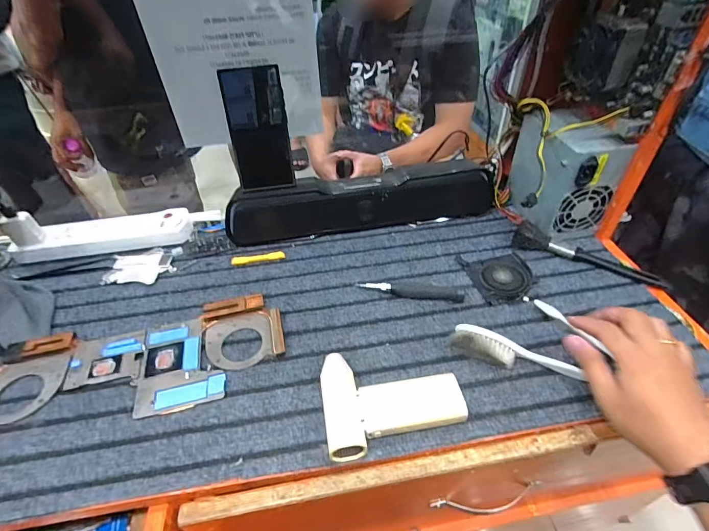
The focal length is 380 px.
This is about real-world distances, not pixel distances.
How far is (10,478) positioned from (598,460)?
2.272ft

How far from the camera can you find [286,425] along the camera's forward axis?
1.300ft

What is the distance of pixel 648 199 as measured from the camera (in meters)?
0.699

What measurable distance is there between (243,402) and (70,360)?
22.4 cm

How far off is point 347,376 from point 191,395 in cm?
17.5

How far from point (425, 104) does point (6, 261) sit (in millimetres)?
1014

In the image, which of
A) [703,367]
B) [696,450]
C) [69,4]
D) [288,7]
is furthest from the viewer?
[69,4]

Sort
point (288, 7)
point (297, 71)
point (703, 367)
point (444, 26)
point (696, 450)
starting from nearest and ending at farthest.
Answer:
point (696, 450)
point (703, 367)
point (288, 7)
point (297, 71)
point (444, 26)

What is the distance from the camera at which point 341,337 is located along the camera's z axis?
0.477 metres

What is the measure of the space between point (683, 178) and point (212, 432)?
0.786 m

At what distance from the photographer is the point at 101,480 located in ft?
1.194

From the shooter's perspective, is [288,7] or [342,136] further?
[342,136]

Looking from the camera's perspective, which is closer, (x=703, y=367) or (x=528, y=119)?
(x=703, y=367)

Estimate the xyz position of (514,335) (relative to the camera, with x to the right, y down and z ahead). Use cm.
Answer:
(19.7, 8.7, 47.0)

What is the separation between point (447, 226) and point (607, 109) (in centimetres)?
26.9

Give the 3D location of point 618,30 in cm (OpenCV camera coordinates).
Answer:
(31.1, -27.6, 44.7)

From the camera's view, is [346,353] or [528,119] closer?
[346,353]

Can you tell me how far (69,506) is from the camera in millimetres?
354

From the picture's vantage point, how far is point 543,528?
956mm

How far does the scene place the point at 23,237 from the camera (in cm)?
57.8

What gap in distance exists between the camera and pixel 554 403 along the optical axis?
1.317 ft

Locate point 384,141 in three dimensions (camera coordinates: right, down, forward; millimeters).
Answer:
(93, -379, 1158)

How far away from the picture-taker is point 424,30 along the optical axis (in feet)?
3.284
